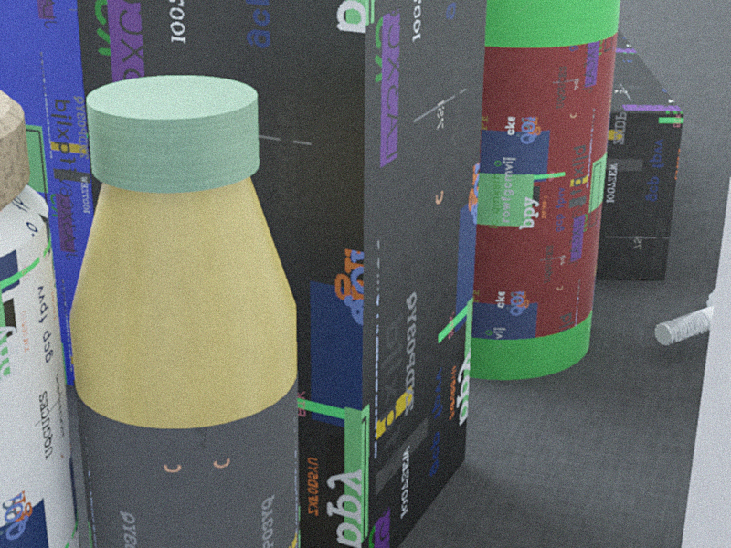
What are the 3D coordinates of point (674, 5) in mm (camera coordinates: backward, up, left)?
(-1029, 225, -259)

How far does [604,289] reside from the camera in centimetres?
48.3

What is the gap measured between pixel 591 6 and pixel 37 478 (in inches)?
9.03

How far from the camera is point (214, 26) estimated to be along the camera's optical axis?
26.4 centimetres

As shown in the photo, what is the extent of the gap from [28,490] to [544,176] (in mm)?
215

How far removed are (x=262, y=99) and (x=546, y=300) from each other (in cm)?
16.7

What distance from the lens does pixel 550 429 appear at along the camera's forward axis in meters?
0.382

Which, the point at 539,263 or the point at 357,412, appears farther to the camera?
the point at 539,263

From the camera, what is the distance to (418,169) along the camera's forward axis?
0.947 ft

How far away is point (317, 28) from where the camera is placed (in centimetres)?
25.4

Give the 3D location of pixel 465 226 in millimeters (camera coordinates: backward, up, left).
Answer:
(-327, 13, -27)

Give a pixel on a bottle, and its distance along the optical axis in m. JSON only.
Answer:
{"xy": [184, 327], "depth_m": 0.215}

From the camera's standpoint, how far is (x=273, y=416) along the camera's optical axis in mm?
230

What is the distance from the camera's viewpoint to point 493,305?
0.402m

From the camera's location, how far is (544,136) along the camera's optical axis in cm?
38.0

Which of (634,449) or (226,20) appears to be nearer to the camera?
(226,20)

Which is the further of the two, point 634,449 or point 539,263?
point 539,263

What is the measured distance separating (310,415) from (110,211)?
92 millimetres
